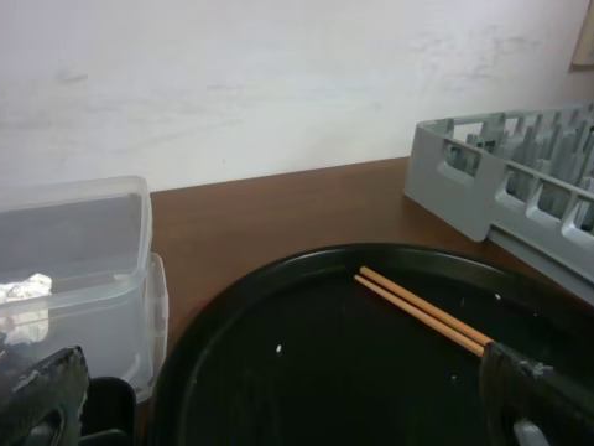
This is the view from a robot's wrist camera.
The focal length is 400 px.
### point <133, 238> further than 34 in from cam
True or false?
false

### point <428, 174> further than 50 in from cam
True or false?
false

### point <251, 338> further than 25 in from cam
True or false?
false

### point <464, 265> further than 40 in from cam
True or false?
false

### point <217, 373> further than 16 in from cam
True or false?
false

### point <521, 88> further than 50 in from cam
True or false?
false

